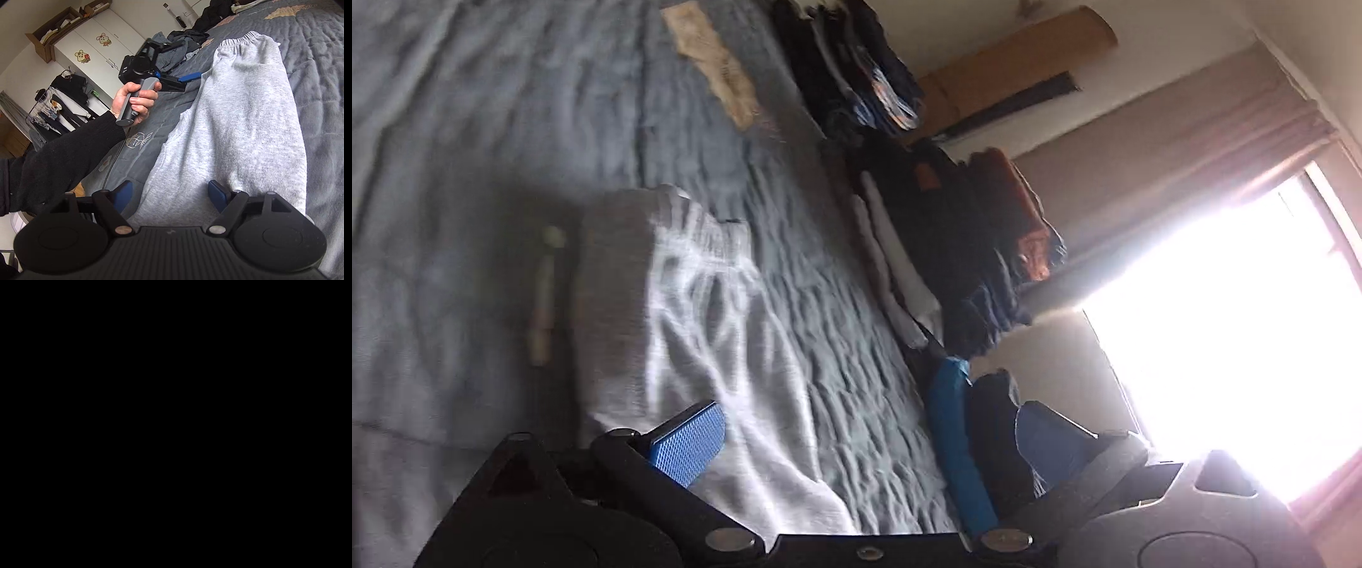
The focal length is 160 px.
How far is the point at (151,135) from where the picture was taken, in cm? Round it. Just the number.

41

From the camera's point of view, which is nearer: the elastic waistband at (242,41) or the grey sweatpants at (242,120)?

grey sweatpants

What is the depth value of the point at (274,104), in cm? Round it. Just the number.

15

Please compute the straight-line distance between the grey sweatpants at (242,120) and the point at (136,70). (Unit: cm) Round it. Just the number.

25

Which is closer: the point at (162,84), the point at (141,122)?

point at (162,84)

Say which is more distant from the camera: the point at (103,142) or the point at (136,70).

point at (103,142)

